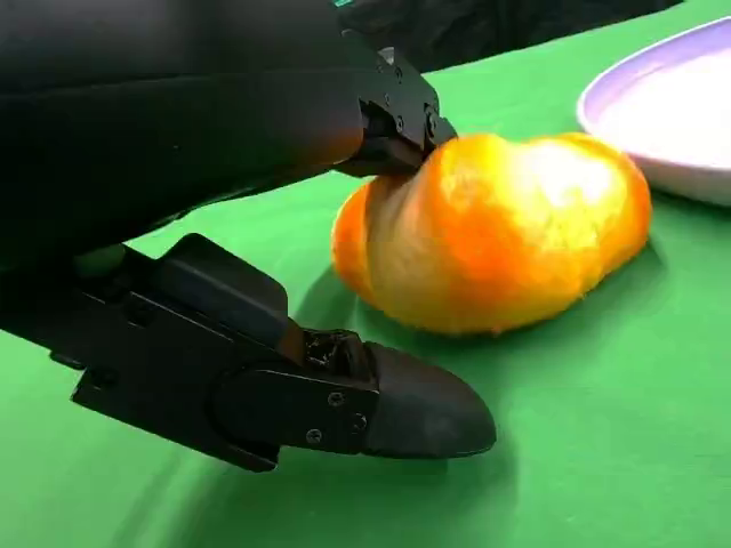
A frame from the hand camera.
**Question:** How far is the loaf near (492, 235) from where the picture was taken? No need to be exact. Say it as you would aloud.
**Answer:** Eleven centimetres.

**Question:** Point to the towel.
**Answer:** No towel visible.

